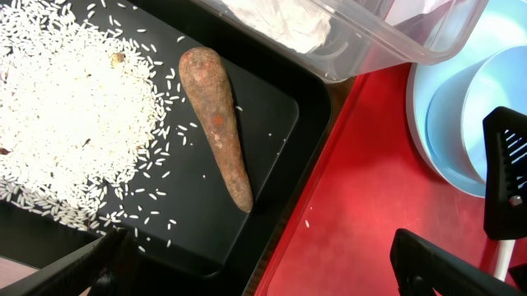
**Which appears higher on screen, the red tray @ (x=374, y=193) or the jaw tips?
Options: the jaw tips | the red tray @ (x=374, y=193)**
the red tray @ (x=374, y=193)

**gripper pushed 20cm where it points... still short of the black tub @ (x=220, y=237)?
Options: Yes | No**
No

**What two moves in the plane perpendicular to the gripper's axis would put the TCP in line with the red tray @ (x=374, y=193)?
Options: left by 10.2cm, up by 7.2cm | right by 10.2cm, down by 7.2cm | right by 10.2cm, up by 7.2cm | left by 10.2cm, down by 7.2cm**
right by 10.2cm, down by 7.2cm

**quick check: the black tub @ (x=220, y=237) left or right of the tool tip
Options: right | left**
left

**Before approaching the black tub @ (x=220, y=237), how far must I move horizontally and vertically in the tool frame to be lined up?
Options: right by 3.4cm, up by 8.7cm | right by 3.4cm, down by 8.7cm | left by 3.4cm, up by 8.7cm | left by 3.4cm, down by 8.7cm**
left by 3.4cm, down by 8.7cm

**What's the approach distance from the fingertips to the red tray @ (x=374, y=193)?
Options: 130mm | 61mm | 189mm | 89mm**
130mm

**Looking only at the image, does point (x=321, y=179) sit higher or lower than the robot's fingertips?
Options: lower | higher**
higher

